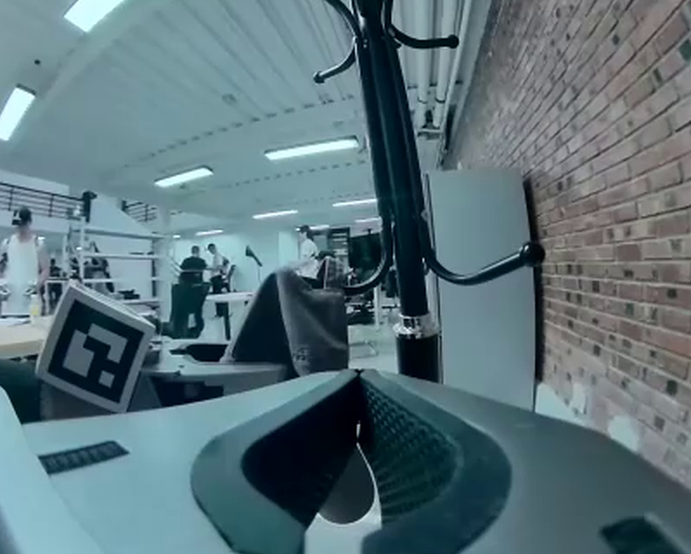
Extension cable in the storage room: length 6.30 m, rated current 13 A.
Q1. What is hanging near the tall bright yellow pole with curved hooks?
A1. The tall pole with curved hooks is black, not bright yellow, and a piece of dark grey cloth is seen beside it.

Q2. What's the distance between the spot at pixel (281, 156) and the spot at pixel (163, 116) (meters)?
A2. 1.58 m

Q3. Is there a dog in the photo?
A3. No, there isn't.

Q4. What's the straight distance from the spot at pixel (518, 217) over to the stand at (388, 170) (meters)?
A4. 1.19 m

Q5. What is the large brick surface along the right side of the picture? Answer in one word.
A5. Wall

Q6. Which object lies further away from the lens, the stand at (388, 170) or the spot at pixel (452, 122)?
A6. The spot at pixel (452, 122)

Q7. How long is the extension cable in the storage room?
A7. The extension cable is 6.30 m long.

